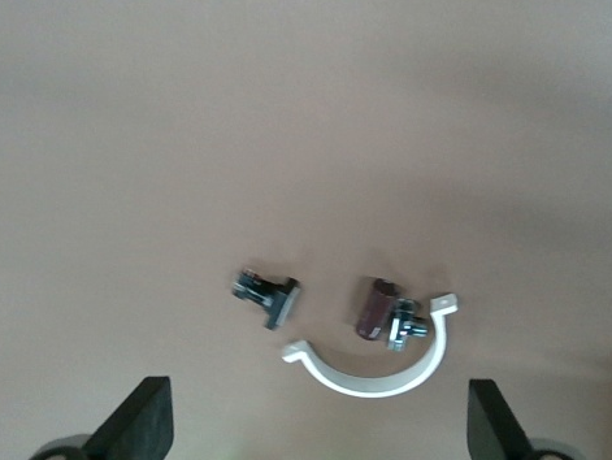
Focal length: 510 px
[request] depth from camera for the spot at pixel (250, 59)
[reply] 0.454 m
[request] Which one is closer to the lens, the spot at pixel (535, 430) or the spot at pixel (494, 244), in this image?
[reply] the spot at pixel (494, 244)
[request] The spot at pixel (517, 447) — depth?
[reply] 0.112 m
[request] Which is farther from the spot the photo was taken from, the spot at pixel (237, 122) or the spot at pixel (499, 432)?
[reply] the spot at pixel (237, 122)
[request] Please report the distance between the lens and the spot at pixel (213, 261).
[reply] 0.551 m
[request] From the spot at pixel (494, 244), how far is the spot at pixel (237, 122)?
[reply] 0.281 m
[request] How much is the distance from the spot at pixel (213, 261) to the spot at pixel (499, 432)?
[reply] 0.459 m
